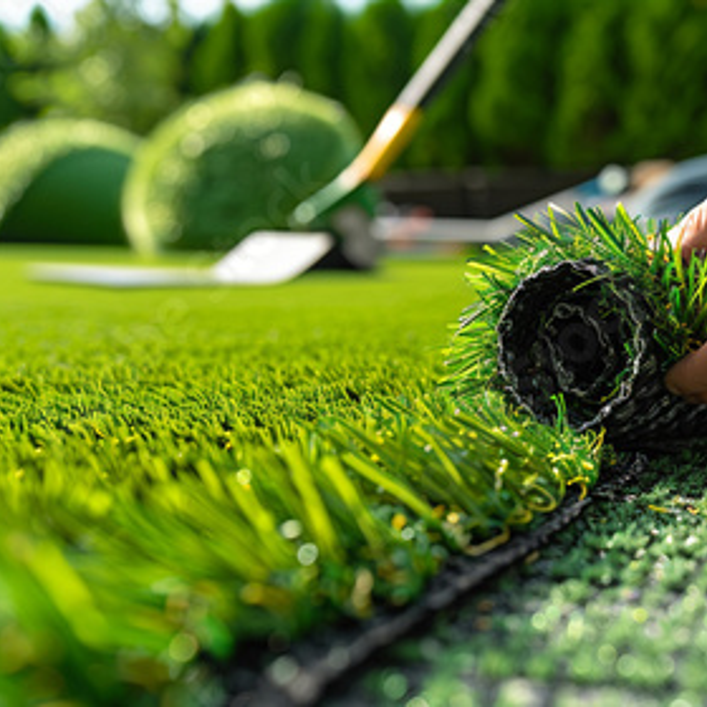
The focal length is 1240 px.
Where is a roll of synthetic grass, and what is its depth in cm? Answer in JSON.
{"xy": [236, 167], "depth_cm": 249.8}
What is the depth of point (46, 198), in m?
3.36
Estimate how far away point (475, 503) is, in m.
0.38
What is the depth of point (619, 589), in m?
0.35
